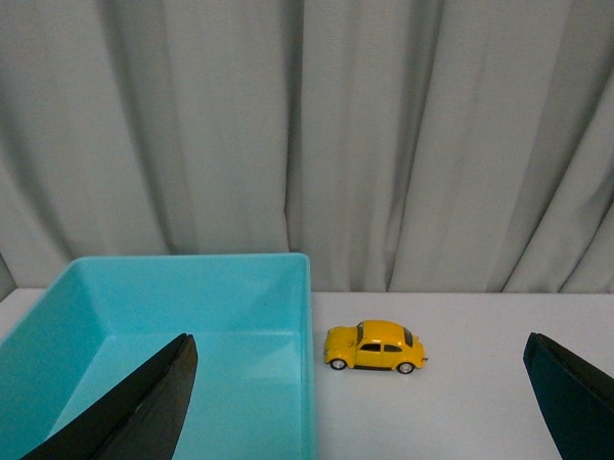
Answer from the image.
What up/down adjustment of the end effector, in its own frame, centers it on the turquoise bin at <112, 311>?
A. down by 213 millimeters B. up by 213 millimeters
A
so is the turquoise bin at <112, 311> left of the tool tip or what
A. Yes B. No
A
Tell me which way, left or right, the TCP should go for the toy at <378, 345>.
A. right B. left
A
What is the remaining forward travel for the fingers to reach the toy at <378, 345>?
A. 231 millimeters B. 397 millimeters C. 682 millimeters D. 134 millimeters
A
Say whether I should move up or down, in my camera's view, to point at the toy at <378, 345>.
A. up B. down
B
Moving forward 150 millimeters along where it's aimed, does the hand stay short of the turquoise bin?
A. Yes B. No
A
